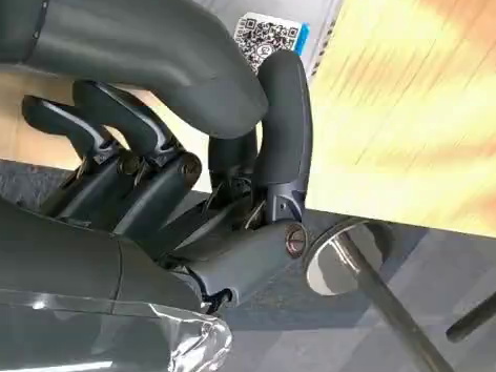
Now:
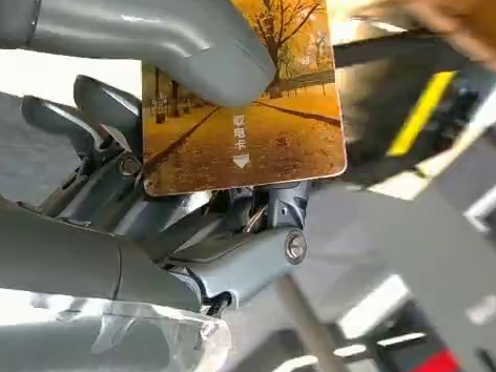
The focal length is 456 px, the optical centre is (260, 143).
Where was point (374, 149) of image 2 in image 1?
out of view
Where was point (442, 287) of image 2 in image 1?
out of view
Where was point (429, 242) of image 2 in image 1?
out of view
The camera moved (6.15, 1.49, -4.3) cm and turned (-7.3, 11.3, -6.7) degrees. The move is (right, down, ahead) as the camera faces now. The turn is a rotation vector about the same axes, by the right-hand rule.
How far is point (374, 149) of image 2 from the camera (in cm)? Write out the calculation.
Same point in image 1: out of view, so can't triangulate
Depth: about 34.4 cm
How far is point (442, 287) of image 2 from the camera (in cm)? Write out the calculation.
Same point in image 1: out of view, so can't triangulate
Depth: about 95.8 cm
